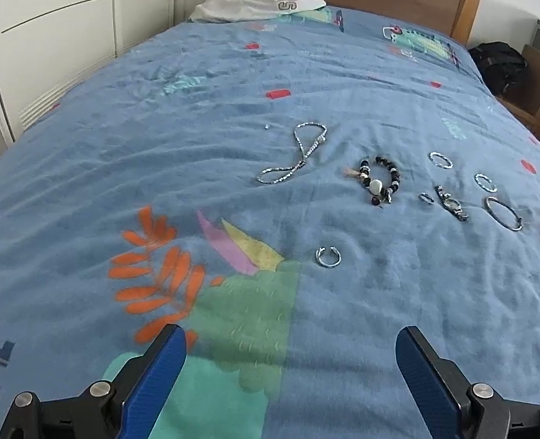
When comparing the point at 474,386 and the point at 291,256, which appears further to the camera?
the point at 291,256

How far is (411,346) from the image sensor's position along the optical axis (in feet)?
0.29

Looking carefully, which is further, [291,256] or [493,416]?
[291,256]

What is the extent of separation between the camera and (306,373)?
186 millimetres

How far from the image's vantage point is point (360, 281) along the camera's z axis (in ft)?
0.79

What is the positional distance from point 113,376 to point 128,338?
0.108 ft

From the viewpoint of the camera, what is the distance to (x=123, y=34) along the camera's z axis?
112.9 centimetres

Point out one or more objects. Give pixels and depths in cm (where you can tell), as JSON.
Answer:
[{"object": "thin metal bangle", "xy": [502, 212]}, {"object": "black-and-white bead bracelet", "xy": [376, 185]}, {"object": "small silver ring", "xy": [328, 256]}, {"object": "watch", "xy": [451, 202], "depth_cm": 32.6}, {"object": "silver chain", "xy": [303, 161]}]

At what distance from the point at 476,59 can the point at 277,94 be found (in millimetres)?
1586

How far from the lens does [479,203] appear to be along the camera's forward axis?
33.3 centimetres

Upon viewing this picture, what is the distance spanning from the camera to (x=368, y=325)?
0.702 ft

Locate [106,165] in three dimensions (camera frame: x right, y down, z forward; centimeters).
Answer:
(-20.4, -7.1, 32.8)

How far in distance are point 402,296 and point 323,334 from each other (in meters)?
0.08

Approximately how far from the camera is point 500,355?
0.19m

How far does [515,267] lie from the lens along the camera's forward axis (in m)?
0.26

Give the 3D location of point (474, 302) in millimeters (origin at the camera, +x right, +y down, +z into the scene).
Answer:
(195, 75, 228)

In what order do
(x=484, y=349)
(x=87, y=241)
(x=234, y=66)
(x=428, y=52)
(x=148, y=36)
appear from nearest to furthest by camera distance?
(x=484, y=349), (x=87, y=241), (x=234, y=66), (x=428, y=52), (x=148, y=36)

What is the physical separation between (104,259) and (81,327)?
0.07 m
